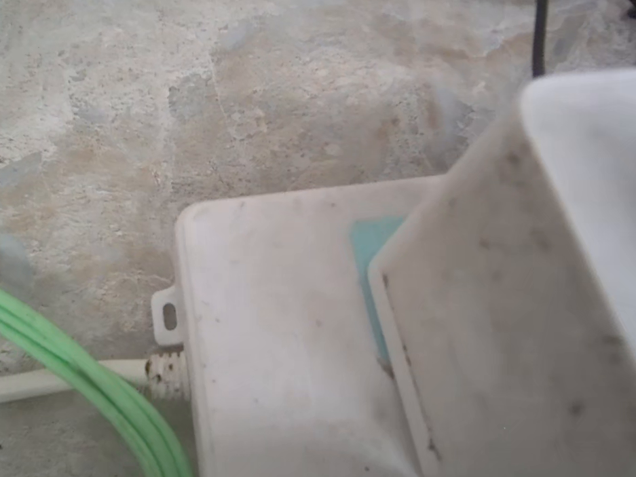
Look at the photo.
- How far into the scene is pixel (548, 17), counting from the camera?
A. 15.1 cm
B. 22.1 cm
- B.
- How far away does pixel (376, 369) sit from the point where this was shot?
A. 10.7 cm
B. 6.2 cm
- A.
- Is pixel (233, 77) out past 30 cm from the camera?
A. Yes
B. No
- B.
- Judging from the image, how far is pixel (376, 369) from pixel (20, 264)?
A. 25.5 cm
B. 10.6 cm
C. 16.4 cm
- B.
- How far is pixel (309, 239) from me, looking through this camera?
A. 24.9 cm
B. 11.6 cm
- B.
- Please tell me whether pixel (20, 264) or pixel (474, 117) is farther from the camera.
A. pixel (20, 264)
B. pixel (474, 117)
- B.
